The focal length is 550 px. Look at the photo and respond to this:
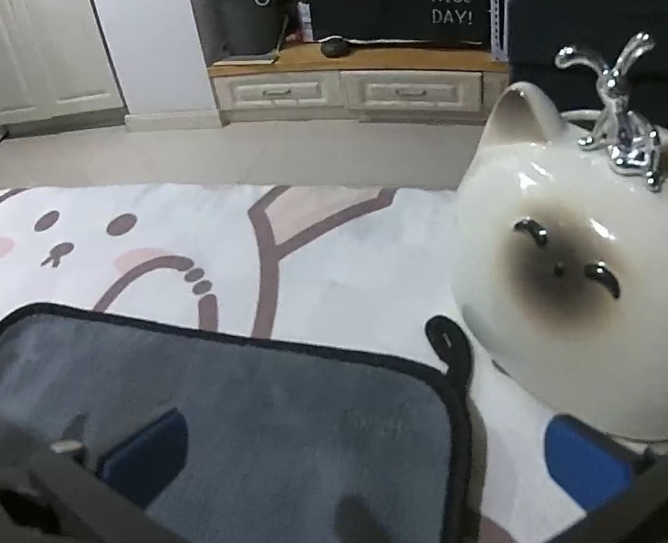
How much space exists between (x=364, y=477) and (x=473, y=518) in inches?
1.95

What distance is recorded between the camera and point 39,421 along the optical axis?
10.35 inches

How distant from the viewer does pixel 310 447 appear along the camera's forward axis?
0.238m

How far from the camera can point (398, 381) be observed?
25.8cm

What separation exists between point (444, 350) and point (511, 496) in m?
0.085

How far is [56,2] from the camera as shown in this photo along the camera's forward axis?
6.196 feet

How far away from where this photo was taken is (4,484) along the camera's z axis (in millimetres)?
78

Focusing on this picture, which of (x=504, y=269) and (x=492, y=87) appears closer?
(x=504, y=269)

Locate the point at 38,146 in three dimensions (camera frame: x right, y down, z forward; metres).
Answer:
(-1.430, -0.608, 2.355)

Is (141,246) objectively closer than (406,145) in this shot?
Yes

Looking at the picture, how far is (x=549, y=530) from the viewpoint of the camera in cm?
20.0

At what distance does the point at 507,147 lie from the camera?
236 mm

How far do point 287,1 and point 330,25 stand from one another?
0.748ft

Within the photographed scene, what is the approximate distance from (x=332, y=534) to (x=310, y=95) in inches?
75.32

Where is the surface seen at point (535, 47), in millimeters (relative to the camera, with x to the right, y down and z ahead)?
(332, -379, 830)

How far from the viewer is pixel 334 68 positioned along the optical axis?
1.862 m

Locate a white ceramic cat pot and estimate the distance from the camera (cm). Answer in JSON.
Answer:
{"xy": [614, 297], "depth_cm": 18.5}

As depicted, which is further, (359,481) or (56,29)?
(56,29)
